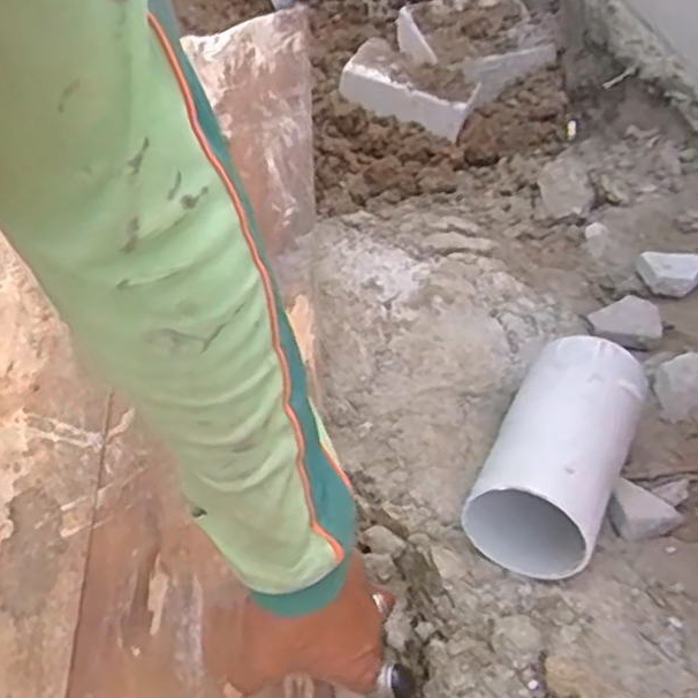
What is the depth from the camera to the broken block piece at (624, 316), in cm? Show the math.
Edges: (586, 316), (662, 321)
Physical size across the view ≈ 7.6 cm
Size in pixels = √((662 − 586)² + (321 − 316)²) = 76 px
Focal length ≈ 790 px
Depth = focal length × physical size ÷ size in pixels = 790 × 7.6 ÷ 76 = 79.0 cm
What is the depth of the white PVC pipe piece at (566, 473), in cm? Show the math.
Edges: (595, 336), (510, 571)
Physical size across the view ≈ 19.8 cm
Size in pixels = √((595 − 510)² + (571 − 336)²) = 250 px
Depth = focal length × physical size ÷ size in pixels = 790 × 19.8 ÷ 250 = 62.6 cm
